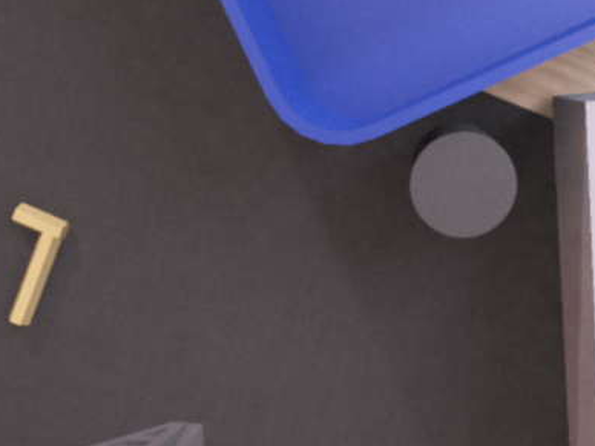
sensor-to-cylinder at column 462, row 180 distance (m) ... 0.259
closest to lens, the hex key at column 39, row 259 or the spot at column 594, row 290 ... spot at column 594, row 290
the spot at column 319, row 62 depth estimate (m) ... 0.307
